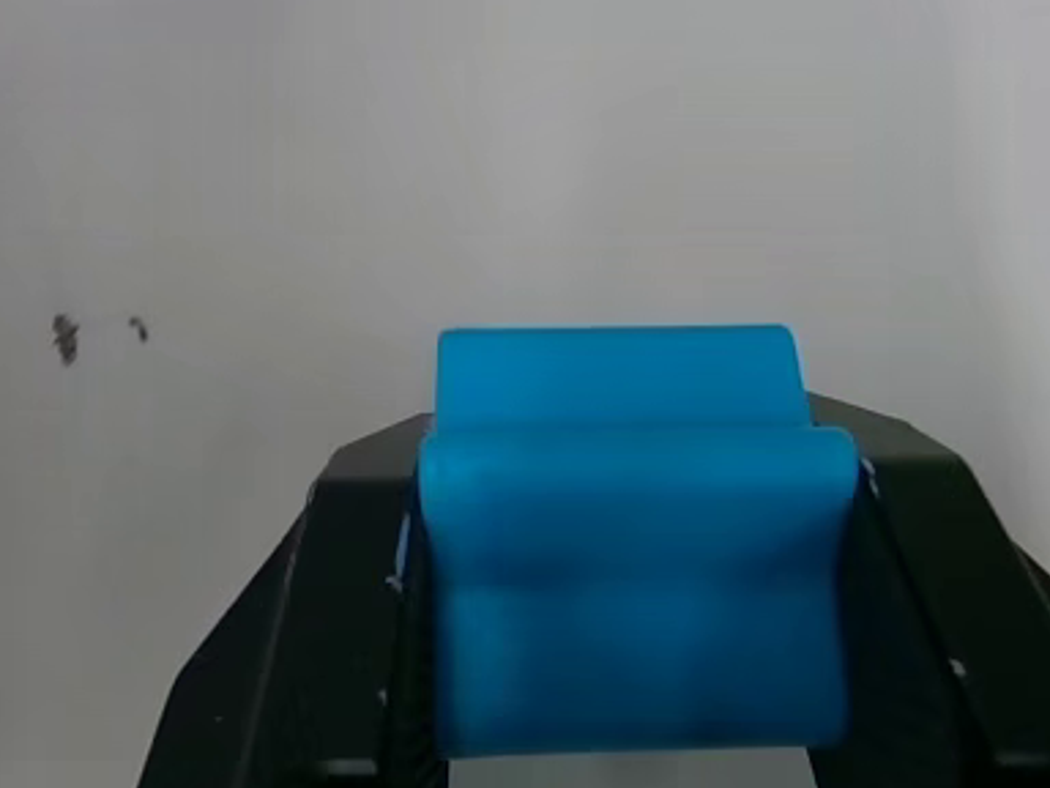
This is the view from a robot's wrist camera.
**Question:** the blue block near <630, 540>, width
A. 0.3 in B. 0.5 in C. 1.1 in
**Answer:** C. 1.1 in

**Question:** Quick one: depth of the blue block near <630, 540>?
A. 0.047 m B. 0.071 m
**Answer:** B. 0.071 m

